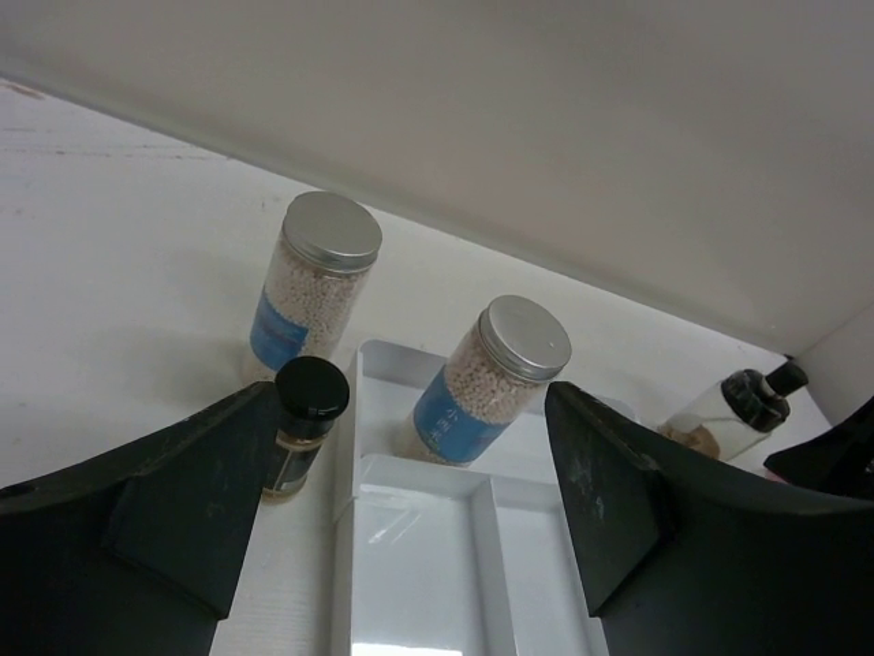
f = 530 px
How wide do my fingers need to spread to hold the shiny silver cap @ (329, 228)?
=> 5.6 cm, roughly.
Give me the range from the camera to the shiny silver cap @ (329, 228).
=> Close to 30.3 cm.
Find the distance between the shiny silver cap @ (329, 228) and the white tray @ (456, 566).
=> Estimated: 23.6 cm.
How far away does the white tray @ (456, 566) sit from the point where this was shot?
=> Around 35.8 cm.
